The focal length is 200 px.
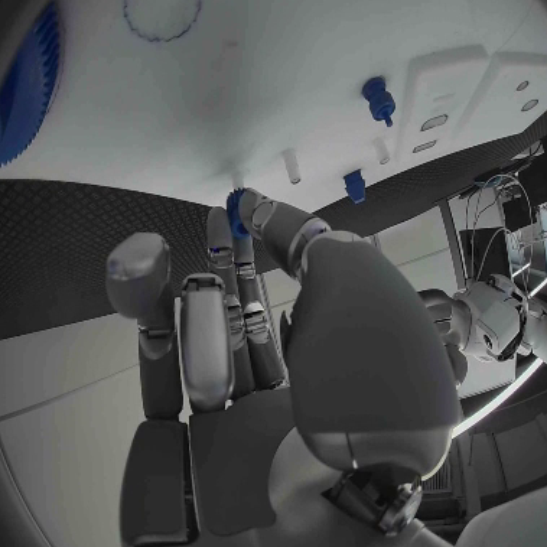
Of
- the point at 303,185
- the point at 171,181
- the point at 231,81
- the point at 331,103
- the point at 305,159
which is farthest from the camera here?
the point at 303,185

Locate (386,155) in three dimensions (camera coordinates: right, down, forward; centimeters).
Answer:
(9.1, -7.9, 13.3)

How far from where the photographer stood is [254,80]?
7.1 centimetres

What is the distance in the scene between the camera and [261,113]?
0.09 m

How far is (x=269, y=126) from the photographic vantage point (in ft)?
0.34

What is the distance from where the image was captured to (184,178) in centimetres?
12.1

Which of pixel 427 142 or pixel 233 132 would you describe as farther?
pixel 427 142

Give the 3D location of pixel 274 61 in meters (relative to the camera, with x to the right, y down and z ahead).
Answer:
(-0.001, -0.072, 0.064)

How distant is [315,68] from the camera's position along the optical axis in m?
0.07

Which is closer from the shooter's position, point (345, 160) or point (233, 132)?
point (233, 132)

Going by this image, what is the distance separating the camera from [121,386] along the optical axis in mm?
823

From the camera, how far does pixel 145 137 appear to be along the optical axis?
0.252 ft

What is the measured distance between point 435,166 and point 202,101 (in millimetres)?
346

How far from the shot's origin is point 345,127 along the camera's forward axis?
11.7cm

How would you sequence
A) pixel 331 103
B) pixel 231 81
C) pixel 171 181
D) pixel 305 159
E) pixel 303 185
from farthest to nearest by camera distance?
1. pixel 303 185
2. pixel 305 159
3. pixel 171 181
4. pixel 331 103
5. pixel 231 81

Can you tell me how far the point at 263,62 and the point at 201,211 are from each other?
0.14 metres

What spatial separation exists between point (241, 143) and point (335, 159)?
0.09 m

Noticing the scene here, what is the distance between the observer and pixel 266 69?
0.07 meters

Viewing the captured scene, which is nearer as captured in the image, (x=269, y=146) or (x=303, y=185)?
(x=269, y=146)

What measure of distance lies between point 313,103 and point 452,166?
1.158ft

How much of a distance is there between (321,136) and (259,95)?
0.194 ft

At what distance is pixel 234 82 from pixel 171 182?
0.244 feet

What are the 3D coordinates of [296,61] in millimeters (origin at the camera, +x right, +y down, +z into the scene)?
(8, -74, 66)
